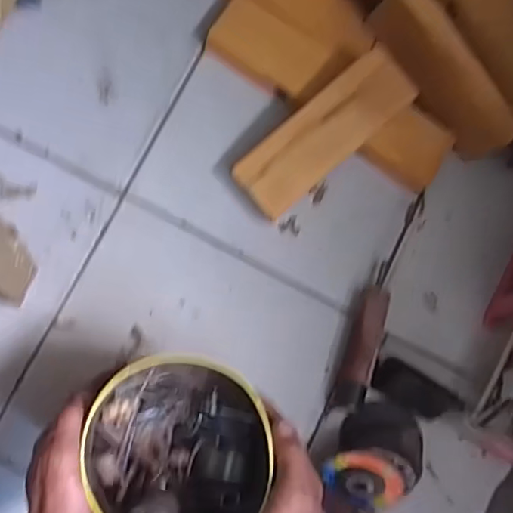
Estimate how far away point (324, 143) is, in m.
0.557
